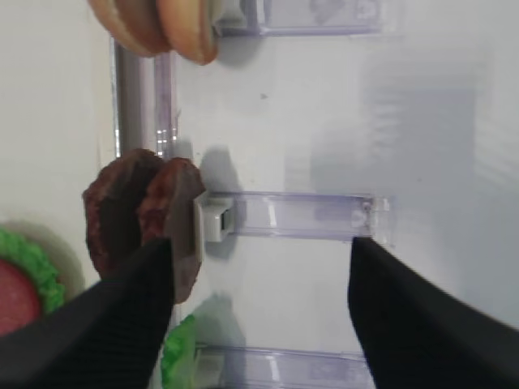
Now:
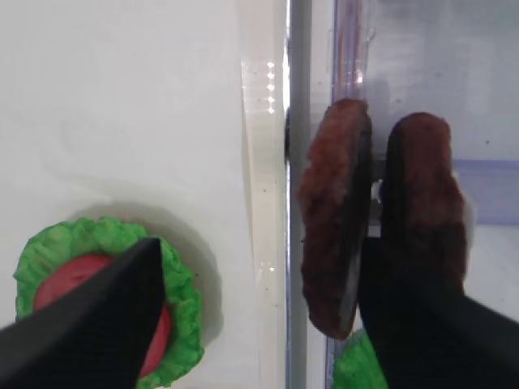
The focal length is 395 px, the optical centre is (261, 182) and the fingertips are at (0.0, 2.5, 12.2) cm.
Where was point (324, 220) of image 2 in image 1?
[91, 208]
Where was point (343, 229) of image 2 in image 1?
[103, 214]
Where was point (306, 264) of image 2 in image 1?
[88, 236]
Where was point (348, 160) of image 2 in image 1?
[115, 178]
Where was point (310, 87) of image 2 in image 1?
[145, 143]
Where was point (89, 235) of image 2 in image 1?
out of view
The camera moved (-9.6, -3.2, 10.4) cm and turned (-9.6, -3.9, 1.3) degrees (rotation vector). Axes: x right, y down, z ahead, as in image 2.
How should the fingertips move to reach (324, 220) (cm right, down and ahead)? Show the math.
Same point in image 1: (91, 208)
Lens distortion: small
Corrected for the turn = (91, 208) rotated by (9.6, 3.9, -1.3) degrees = (122, 145)
Disparity in x = 122 − 324 = -202 px
Pixels from centre = 122 − 261 = -139 px
Depth = (focal length × move right − pixels from centre × move ahead) / disparity = (395 × (-9.6) − (-139) × 10.4) / (-202) = (-3792 − (-1445.6)) / (-202) = -2346.4 / (-202) = 11.6 cm
Right of the camera = (x − centre x) × depth / focal length = (324 − 261) × 11.6 / 395 = 1.9 cm
Down from the camera = (y − centre y) × depth / focal length = (220 − 182) × 11.6 / 395 = 1.1 cm
Offset = (right, down, depth) − fingertips = (1.9, 1.1, 11.6) − (0.0, 2.5, 12.2) = (1.9, -1.4, -0.6) cm
Between the fingers? maybe
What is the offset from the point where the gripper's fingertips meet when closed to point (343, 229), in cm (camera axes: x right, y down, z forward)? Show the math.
Same point in image 1: (103, 214)
Lens distortion: small
Corrected for the turn = (103, 214) rotated by (9.6, 3.9, -1.3) degrees = (133, 151)
Disparity in x = 133 − 343 = -210 px
Pixels from centre = 133 − 261 = -128 px
Depth = (focal length × move right − pixels from centre × move ahead) / disparity = (395 × (-9.6) − (-128) × 10.4) / (-210) = (-3792 − (-1331.2)) / (-210) = -2460.8 / (-210) = 11.7 cm
Right of the camera = (x − centre x) × depth / focal length = (343 − 261) × 11.7 / 395 = 2.4 cm
Down from the camera = (y − centre y) × depth / focal length = (229 − 182) × 11.7 / 395 = 1.4 cm
Offset = (right, down, depth) − fingertips = (2.4, 1.4, 11.7) − (0.0, 2.5, 12.2) = (2.4, -1.1, -0.5) cm
Between the fingers? maybe
